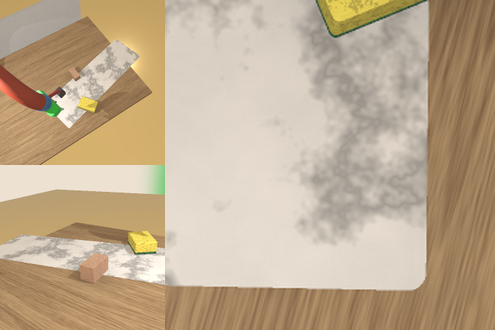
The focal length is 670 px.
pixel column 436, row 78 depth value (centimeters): 33.5
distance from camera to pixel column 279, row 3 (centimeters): 33.2
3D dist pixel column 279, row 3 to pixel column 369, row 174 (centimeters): 9.6
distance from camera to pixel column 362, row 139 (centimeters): 33.3
